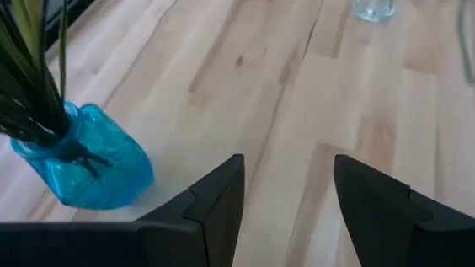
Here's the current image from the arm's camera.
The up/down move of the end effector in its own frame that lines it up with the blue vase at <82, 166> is 0.050 meters down.
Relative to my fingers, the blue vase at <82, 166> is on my left.
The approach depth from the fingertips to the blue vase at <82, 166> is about 0.085 meters.
